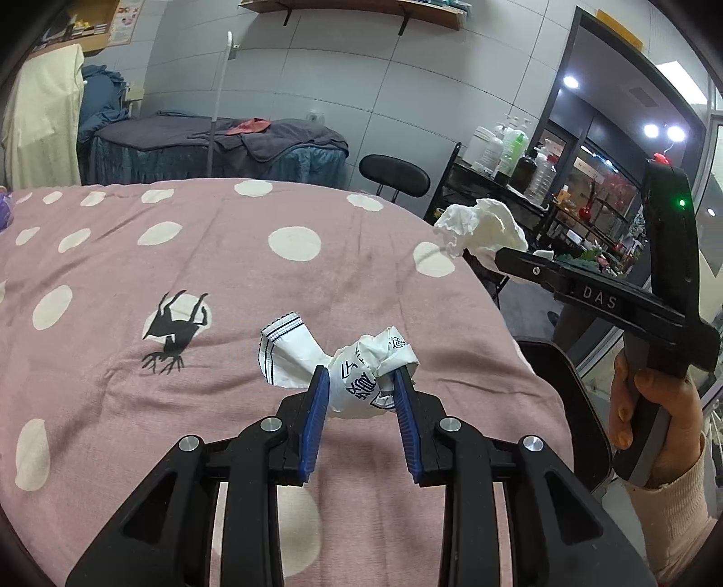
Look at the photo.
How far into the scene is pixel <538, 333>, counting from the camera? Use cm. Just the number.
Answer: 203
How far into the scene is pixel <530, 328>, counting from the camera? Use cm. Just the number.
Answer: 204
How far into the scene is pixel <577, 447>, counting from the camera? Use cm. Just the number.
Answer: 35
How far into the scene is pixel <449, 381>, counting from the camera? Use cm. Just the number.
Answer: 23
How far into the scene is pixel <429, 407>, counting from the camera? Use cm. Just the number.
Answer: 9
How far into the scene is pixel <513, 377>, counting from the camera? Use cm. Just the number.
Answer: 24
